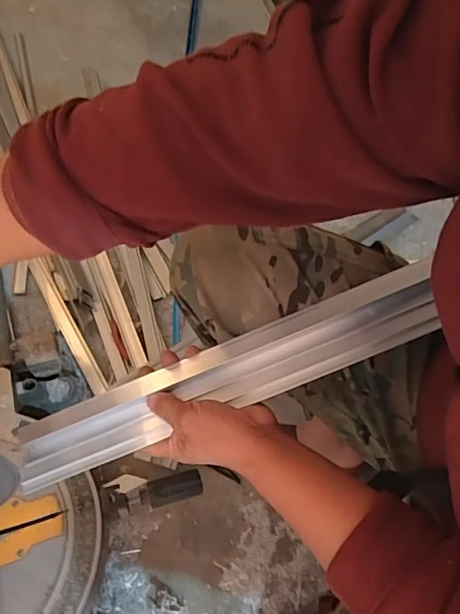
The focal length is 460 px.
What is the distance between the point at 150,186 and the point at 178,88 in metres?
0.055

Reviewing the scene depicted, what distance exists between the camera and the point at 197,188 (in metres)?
0.285

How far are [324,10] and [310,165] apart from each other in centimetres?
7.0

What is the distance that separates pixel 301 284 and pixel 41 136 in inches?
9.46

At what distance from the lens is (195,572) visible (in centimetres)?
65.2

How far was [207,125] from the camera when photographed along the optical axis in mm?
266

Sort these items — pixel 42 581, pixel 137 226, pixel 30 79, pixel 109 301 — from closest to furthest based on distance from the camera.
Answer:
pixel 137 226 < pixel 42 581 < pixel 109 301 < pixel 30 79

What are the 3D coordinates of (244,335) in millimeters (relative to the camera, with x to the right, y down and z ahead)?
(15, 31, 443)

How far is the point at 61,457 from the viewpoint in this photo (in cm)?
44.0

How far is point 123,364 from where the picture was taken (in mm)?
840

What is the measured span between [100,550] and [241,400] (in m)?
0.313

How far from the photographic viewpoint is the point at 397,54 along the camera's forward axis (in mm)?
205

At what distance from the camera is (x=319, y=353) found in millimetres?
413

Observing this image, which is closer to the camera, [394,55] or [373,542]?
[394,55]

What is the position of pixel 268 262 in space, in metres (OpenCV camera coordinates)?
(0.037, -0.038, 0.428)

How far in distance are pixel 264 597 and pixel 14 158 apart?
643mm

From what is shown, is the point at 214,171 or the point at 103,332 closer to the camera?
the point at 214,171

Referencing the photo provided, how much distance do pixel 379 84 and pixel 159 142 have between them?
12.3cm

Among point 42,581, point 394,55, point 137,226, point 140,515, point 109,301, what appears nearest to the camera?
point 394,55

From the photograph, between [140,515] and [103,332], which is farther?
[103,332]

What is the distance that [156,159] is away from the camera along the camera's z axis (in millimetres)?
278

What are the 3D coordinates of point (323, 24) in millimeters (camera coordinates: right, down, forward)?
(46, -135, 238)

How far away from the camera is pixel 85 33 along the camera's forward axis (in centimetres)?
159.3
